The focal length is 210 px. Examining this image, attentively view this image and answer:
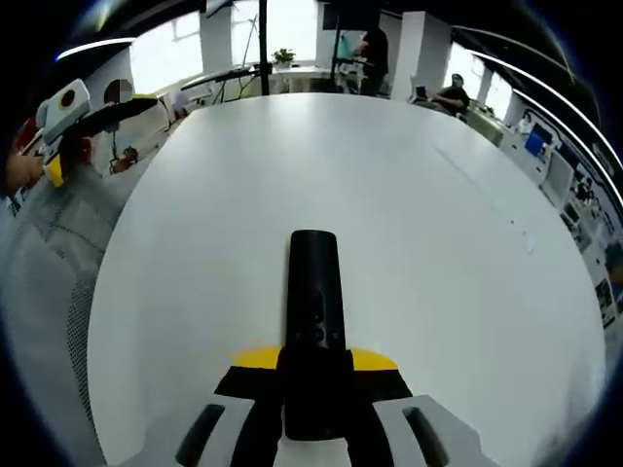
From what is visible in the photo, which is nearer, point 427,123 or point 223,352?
point 223,352

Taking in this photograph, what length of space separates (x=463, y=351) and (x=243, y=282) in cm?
18.7

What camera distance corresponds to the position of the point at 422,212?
0.207 m

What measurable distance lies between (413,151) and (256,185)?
278mm

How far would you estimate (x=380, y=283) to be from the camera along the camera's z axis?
0.505 feet

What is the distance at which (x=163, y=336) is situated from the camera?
0.385ft

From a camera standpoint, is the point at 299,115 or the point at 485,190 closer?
the point at 485,190

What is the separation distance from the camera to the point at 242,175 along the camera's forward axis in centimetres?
23.5

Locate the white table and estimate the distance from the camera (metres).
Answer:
[437, 243], 0.180 metres

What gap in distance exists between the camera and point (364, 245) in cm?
17.5

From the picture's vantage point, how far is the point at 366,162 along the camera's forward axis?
10.31 inches

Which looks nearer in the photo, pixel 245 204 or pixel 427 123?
pixel 245 204

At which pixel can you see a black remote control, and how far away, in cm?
(313, 282), 13.0 cm

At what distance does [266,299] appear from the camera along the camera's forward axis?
5.64 inches

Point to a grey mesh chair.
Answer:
(58,292)

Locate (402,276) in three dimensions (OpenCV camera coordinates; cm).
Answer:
(7.4, 2.3, 15.8)

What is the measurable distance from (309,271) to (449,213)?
19.6 cm

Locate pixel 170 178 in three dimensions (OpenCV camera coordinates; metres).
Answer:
(-0.211, -0.105, 0.239)

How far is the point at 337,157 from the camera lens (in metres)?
0.267

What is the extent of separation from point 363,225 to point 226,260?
128 mm
